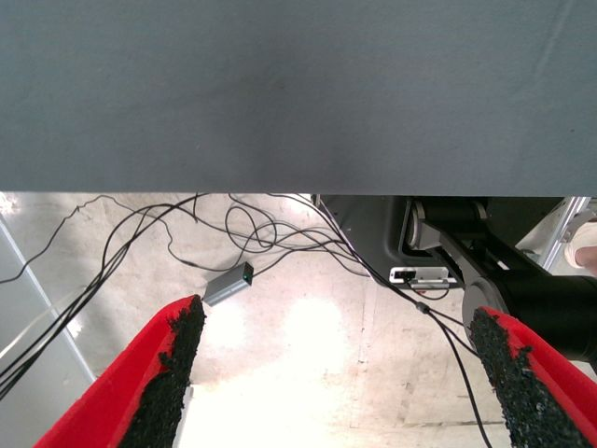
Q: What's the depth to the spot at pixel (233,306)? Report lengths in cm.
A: It's 162.1 cm away.
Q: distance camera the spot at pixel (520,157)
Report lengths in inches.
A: Estimated at 8.2 in.
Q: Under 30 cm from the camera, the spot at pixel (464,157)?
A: yes
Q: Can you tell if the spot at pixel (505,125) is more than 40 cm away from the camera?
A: no
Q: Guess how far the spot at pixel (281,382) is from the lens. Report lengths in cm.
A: Looks like 197.6 cm.
